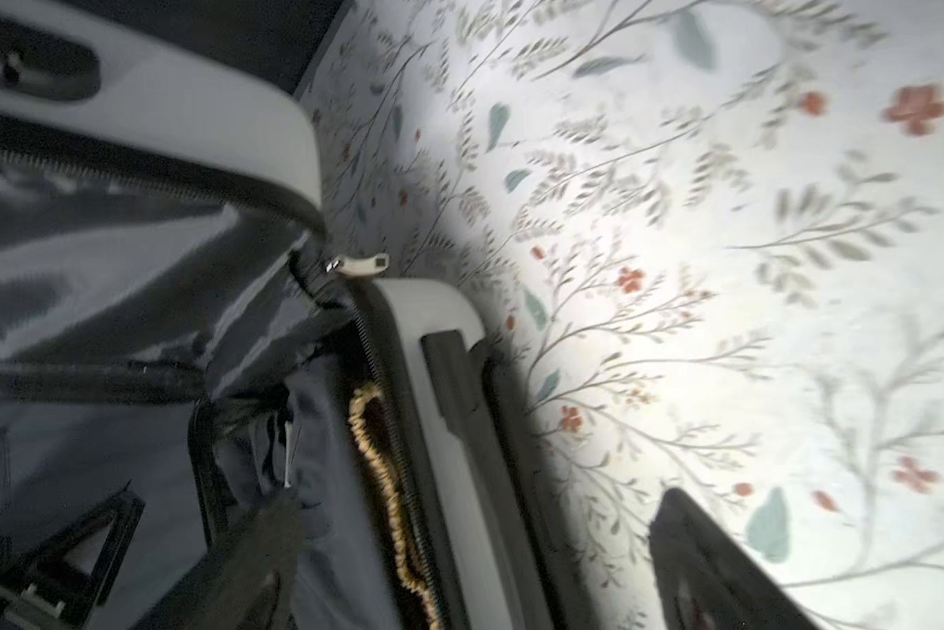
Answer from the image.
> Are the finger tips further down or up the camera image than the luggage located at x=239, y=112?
down
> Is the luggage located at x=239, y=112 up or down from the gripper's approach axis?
up
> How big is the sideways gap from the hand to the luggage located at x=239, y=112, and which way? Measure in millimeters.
122 to the left
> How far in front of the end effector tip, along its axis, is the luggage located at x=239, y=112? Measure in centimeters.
18.9
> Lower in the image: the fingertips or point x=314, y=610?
point x=314, y=610
